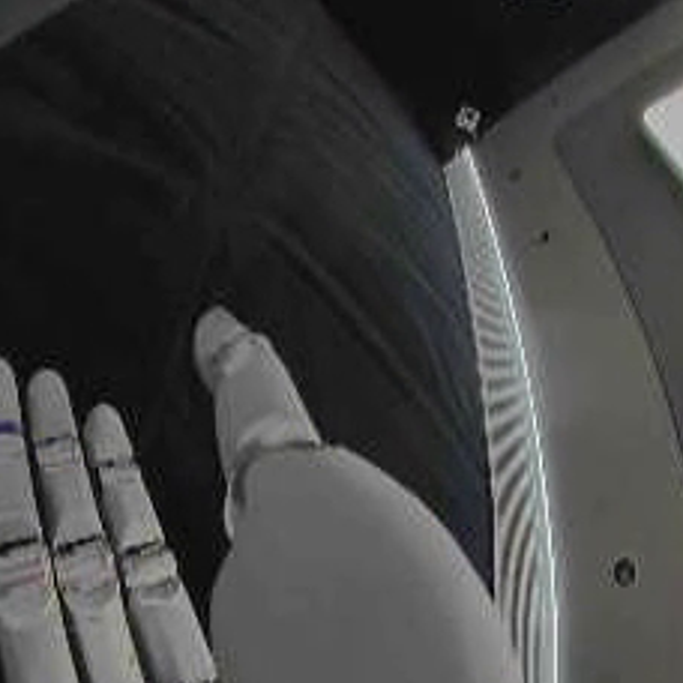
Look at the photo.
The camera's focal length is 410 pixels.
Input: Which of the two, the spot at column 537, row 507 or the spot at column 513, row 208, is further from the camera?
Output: The spot at column 513, row 208.
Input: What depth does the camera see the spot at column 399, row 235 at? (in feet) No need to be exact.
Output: Approx. 6 feet.
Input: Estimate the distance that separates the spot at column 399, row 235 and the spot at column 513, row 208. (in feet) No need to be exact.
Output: Approx. 4 feet.
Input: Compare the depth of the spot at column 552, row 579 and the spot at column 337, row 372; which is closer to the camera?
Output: The spot at column 337, row 372.
